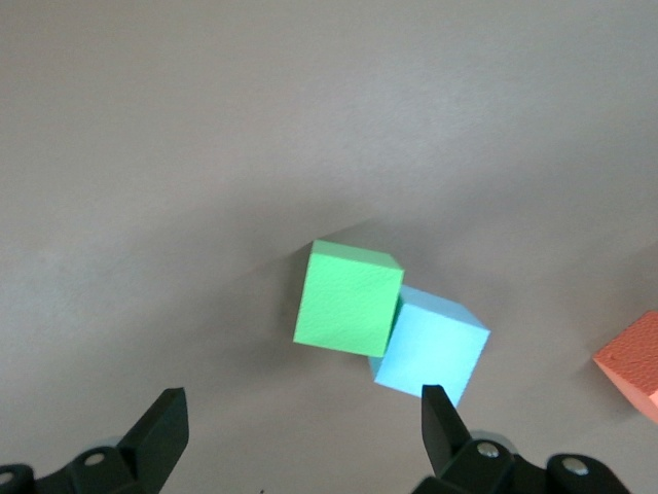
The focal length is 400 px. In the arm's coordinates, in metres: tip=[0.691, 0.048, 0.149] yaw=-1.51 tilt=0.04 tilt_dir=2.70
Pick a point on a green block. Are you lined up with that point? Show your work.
Green block: pixel (353, 283)
Spot straight below the gripper: (315, 320)
Gap right in the image ≈ 0.023 m
Gap up in the image ≈ 0.024 m
Image right, in the arm's axes = (cos(yaw), sin(yaw)) = (cos(-1.51), sin(-1.51)) = (0.061, -0.998)
Image up, in the arm's axes = (-sin(yaw), cos(yaw)) = (0.998, 0.061)
Move = gap right * image right + gap up * image up = 0.023 * (0.061, -0.998) + 0.024 * (0.998, 0.061) = (0.025, -0.021) m
New position = tip + move = (0.691, 0.048) + (0.025, -0.021) = (0.716, 0.027) m
Length of the move = sqrt(0.025^2 + (-0.021)^2) = 0.033 m
Lined up (within 0.02 m)? 0.033 >= 0.02, so no
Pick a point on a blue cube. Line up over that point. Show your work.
Blue cube: pixel (437, 342)
Spot straight below the gripper: (315, 320)
Gap right in the image ≈ 0.080 m
Gap up in the image ≈ -0.018 m
Image right, in the arm's axes = (cos(yaw), sin(yaw)) = (cos(-1.51), sin(-1.51)) = (0.061, -0.998)
Image up, in the arm's axes = (-sin(yaw), cos(yaw)) = (0.998, 0.061)
Move = gap right * image right + gap up * image up = 0.080 * (0.061, -0.998) + (-0.018) * (0.998, 0.061) = (-0.013, -0.081) m
New position = tip + move = (0.691, 0.048) + (-0.013, -0.081) = (0.678, -0.033) m
Length of the move = sqrt((-0.013)^2 + (-0.081)^2) = 0.082 m
Lined up before moving (within 0.02 m)? 0.082 >= 0.02, so no
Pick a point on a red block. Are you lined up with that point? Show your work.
Red block: pixel (629, 359)
Spot straight below the gripper: (315, 320)
Gap right in the image ≈ 0.233 m
Gap up in the image ≈ -0.046 m
Image right, in the arm's axes = (cos(yaw), sin(yaw)) = (cos(-1.51), sin(-1.51)) = (0.061, -0.998)
Image up, in the arm's axes = (-sin(yaw), cos(yaw)) = (0.998, 0.061)
Move = gap right * image right + gap up * image up = 0.233 * (0.061, -0.998) + (-0.046) * (0.998, 0.061) = (-0.032, -0.235) m
New position = tip + move = (0.691, 0.048) + (-0.032, -0.235) = (0.659, -0.187) m
Length of the move = sqrt((-0.032)^2 + (-0.235)^2) = 0.237 m
Lined up (within 0.02 m)? 0.237 >= 0.02, so no
